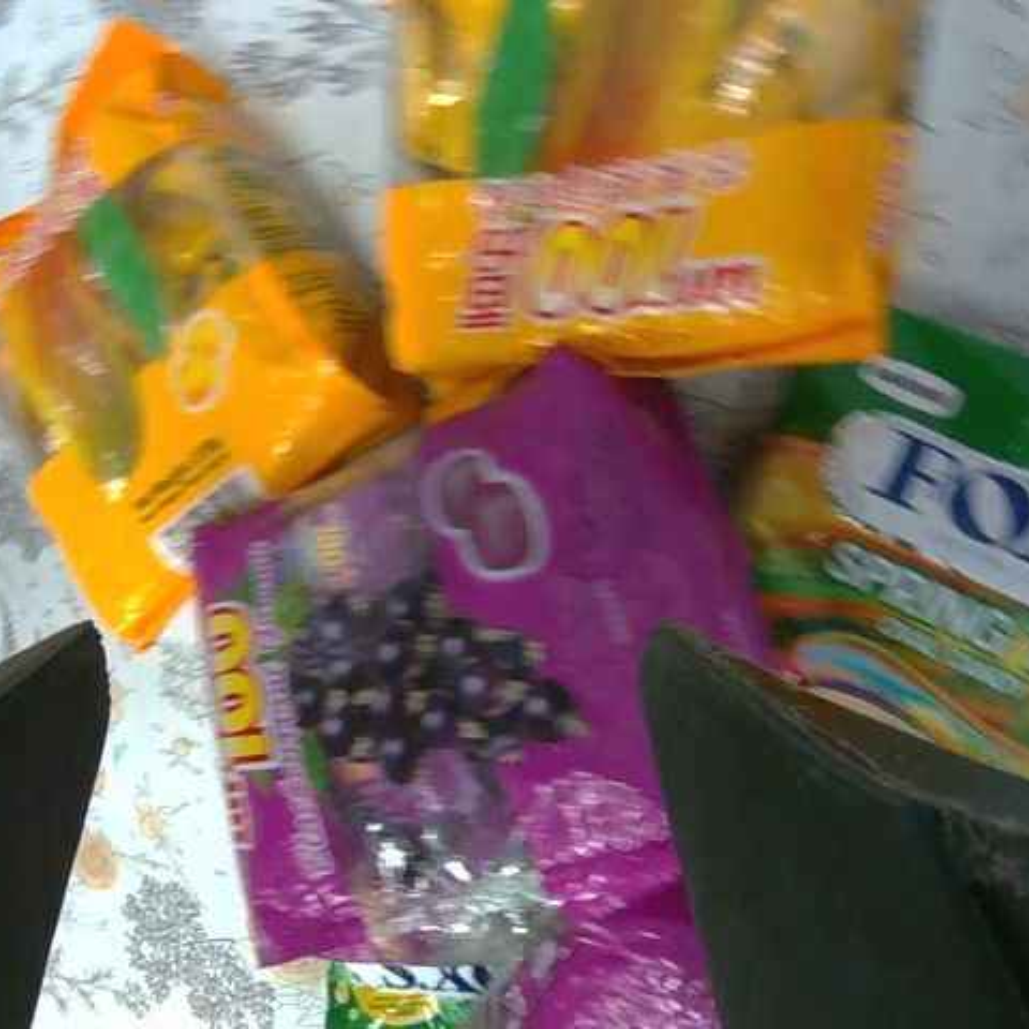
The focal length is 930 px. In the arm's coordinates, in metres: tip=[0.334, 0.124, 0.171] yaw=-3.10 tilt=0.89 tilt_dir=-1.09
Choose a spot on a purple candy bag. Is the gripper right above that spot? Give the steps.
Purple candy bag: at (434, 601)
Spot straight below the gripper: (535, 573)
Error right in the image ≈ -0.025 m
Error up in the image ≈ -0.008 m
Image right, in the arm's axes = (cos(yaw), sin(yaw)) = (cos(-3.10), sin(-3.10)) = (-0.999, -0.042)
Image up, in the arm's axes = (-sin(yaw), cos(yaw)) = (0.042, -0.999)
Move = error right × image right + error up × image up = -0.025 × (-0.999, -0.042) + (-0.008) × (0.042, -0.999) = (0.025, 0.009) m
Target = tip + move = (0.334, 0.124) + (0.025, 0.009) = (0.359, 0.133) m
Length of the move = √(0.025² + 0.009²) = 0.027 m
Lined up (within 0.02 m)? 0.027 ≥ 0.02, so no
